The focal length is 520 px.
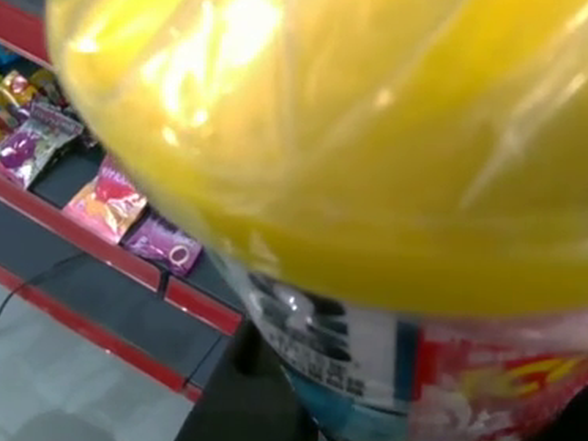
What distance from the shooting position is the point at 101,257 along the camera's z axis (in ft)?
2.961

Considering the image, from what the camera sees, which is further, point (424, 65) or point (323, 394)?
point (323, 394)

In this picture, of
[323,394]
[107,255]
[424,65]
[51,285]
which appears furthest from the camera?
[51,285]

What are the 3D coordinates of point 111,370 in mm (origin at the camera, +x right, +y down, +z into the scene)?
(-406, 344, 1251)

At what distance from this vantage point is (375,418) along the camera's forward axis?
2.67 inches

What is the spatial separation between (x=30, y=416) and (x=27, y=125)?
644mm

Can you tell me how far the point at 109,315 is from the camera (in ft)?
4.015

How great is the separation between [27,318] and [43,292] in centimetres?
11.4

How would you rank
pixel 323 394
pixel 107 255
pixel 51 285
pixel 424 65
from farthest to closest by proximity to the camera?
1. pixel 51 285
2. pixel 107 255
3. pixel 323 394
4. pixel 424 65

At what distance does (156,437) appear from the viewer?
46.42 inches

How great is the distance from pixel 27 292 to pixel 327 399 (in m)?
1.337

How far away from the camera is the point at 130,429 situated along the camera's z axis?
1.192 m

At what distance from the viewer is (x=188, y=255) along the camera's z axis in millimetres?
847

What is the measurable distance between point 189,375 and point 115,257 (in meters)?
0.387

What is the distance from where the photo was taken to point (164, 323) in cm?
121.5

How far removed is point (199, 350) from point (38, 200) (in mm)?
457

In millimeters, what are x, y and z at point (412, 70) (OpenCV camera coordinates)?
(10, -13, 45)

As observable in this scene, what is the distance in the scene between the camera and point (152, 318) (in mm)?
1219

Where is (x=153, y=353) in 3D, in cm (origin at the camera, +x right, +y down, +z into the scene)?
(-29.5, 29.0, 117.9)

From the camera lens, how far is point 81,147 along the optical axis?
0.982 metres

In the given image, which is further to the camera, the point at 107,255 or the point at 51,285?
the point at 51,285

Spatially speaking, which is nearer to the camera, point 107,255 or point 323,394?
point 323,394

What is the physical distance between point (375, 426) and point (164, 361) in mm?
1166
